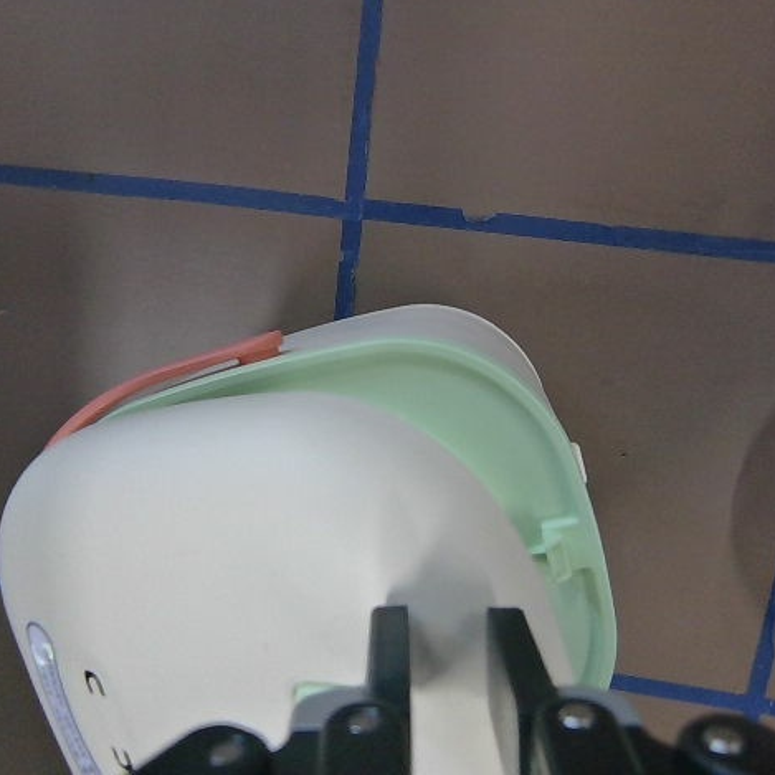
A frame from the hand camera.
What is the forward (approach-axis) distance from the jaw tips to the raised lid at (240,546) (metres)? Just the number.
0.035

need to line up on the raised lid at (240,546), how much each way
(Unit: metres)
left: 0.050, up: 0.013

